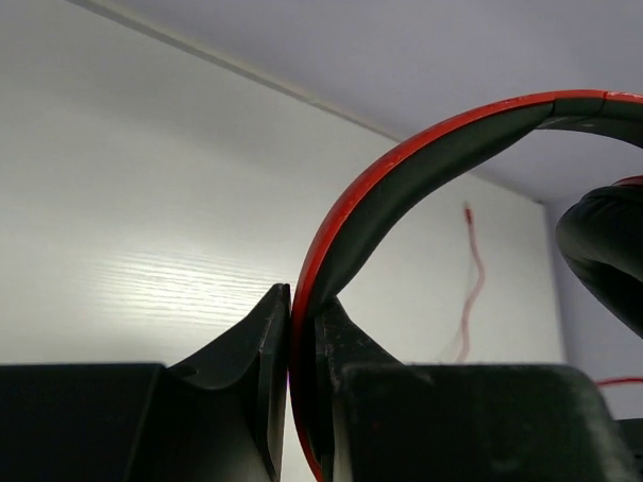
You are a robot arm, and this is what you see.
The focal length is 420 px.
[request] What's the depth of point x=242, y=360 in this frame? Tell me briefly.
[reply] Looks like 0.079 metres.
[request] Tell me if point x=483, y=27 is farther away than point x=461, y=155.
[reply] Yes.
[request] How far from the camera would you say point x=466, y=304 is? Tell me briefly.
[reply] Roughly 0.610 metres.
